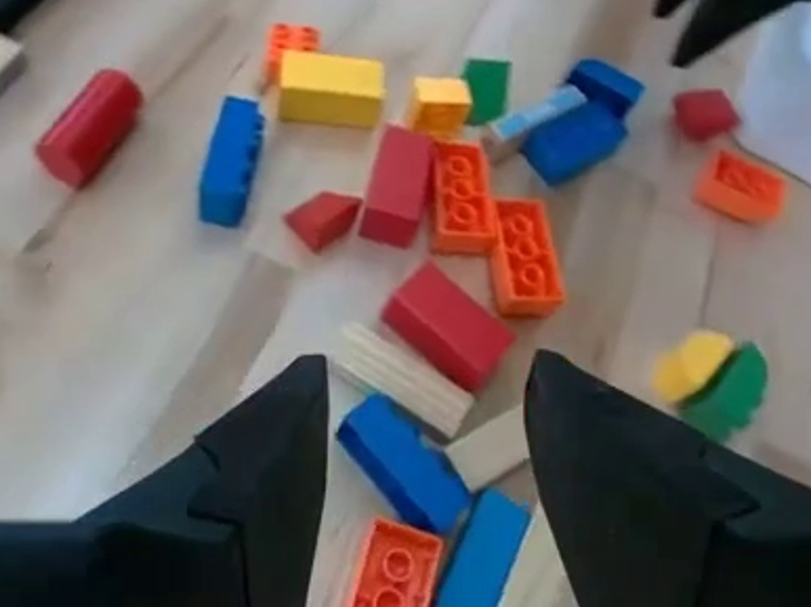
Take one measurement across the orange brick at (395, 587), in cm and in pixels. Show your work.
Real size ≈ 3.3 cm
Edges: (355, 577), (430, 597)
Apparent size = √((430 − 355)² + (597 − 577)²) = 78 px
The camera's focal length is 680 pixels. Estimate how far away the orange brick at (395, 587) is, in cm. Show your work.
Depth = focal length × real size ÷ apparent size = 680 × 3.3 ÷ 78 = 28.8 cm
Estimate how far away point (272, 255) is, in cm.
37.2
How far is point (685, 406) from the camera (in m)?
0.365
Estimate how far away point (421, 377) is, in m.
0.337
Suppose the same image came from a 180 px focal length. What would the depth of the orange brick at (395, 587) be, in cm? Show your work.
Depth = focal length × real size ÷ apparent size = 180 × 3.3 ÷ 78 = 7.6 cm
